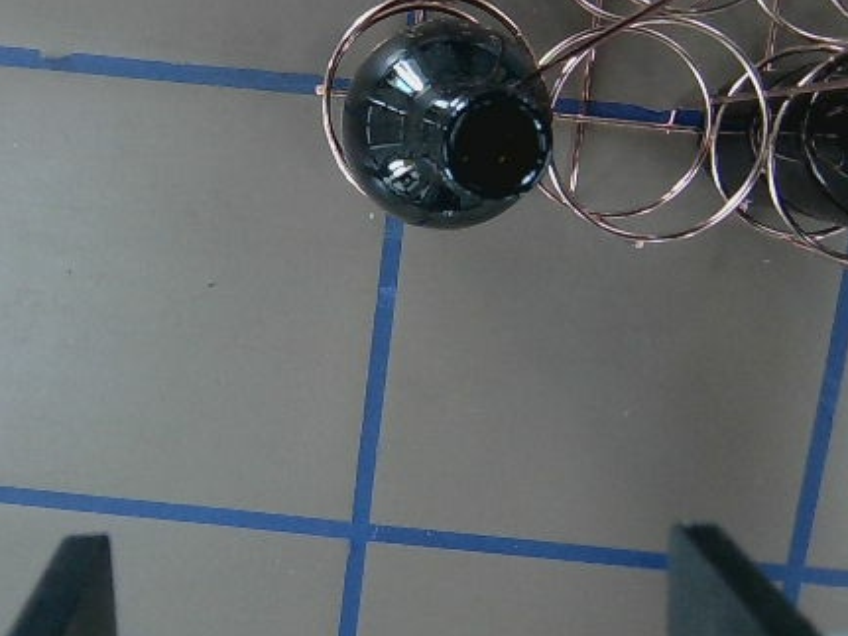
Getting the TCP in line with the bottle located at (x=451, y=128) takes 0.02 metres right and 0.07 metres up.
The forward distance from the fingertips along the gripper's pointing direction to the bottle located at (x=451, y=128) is 0.06 metres.
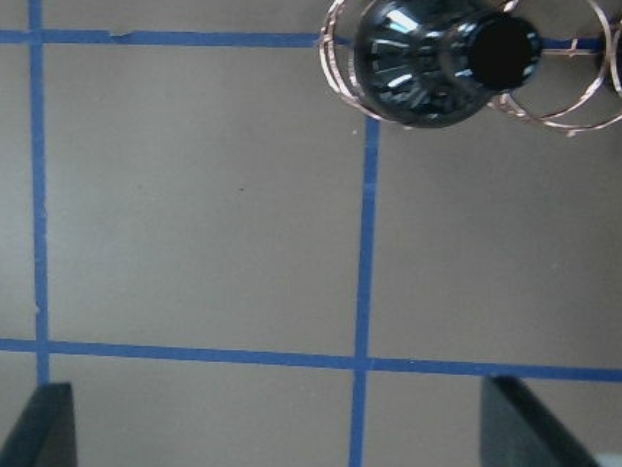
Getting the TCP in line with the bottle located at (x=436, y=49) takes 0.07 metres right and 0.09 metres up.
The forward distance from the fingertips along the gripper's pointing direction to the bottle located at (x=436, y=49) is 0.10 metres.
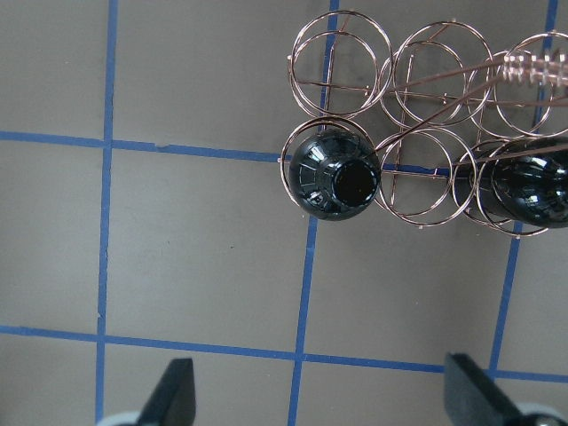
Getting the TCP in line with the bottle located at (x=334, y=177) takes 0.01 metres right and 0.07 metres up.
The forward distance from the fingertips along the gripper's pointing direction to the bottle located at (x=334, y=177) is 0.07 metres.
